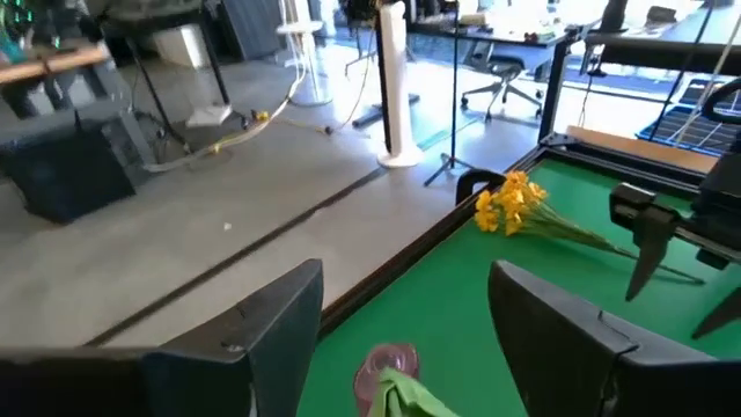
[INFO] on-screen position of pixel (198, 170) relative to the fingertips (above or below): above
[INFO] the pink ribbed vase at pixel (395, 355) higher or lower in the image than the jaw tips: lower
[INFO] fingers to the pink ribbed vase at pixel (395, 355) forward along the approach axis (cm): 18.6
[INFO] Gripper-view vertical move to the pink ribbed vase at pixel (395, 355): down
